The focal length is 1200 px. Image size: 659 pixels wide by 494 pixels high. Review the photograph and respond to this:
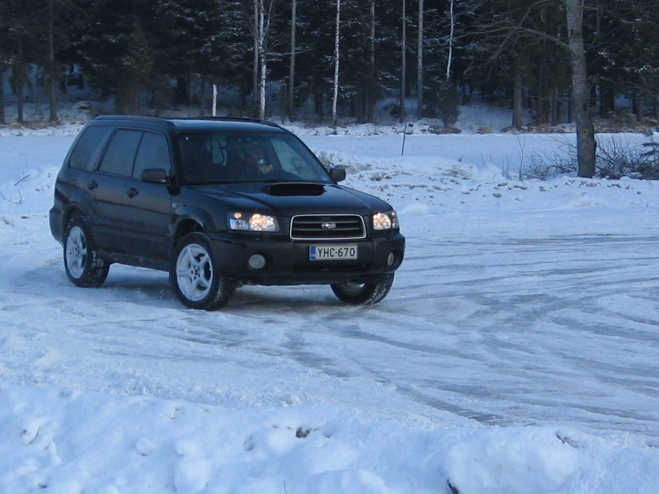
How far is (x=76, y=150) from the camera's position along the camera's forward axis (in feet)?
44.6

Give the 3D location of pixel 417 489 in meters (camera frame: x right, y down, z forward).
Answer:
(0.37, 1.03, 5.11)

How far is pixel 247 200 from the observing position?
1115cm

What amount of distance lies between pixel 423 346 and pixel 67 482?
4.51m

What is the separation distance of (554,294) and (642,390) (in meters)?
4.28

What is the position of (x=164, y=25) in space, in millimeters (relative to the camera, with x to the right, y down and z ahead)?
(-7771, -10431, 56368)

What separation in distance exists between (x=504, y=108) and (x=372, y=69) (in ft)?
32.9

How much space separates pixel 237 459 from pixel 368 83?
53.4m

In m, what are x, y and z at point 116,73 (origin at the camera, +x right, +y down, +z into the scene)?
(-10.13, -8.27, 56.97)

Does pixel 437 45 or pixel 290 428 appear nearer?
pixel 290 428

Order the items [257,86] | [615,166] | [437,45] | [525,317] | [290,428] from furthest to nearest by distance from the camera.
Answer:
[437,45] → [257,86] → [615,166] → [525,317] → [290,428]

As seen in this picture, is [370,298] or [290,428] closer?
[290,428]

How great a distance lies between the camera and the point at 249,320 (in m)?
10.8

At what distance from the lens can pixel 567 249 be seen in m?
15.8

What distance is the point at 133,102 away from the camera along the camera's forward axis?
5733 cm

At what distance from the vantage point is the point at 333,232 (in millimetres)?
11092

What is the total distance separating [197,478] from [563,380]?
3532 mm

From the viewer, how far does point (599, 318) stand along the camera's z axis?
35.1 feet

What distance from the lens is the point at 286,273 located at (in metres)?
10.9

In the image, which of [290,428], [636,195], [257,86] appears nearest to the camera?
[290,428]

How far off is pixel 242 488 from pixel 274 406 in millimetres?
1855

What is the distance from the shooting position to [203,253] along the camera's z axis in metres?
11.3

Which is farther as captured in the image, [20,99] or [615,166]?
[20,99]
